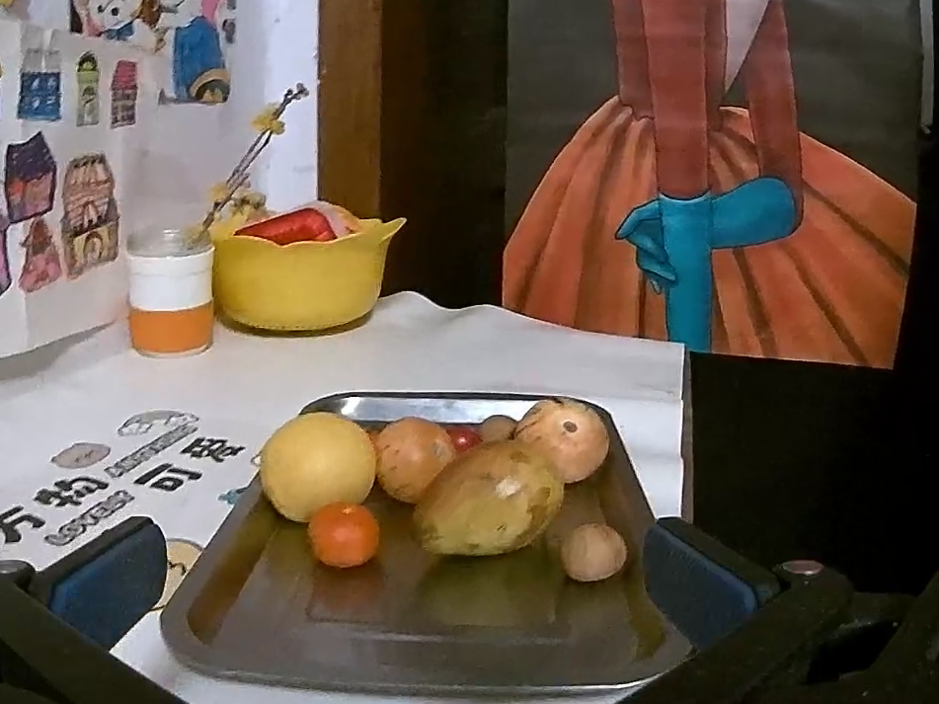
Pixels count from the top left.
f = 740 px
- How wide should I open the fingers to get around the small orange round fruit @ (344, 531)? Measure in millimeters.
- 32mm.
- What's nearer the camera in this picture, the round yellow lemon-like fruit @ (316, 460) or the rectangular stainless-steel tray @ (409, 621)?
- The rectangular stainless-steel tray.
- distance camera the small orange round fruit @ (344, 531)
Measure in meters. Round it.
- 0.32m.
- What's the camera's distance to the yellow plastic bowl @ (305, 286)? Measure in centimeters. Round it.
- 68cm.
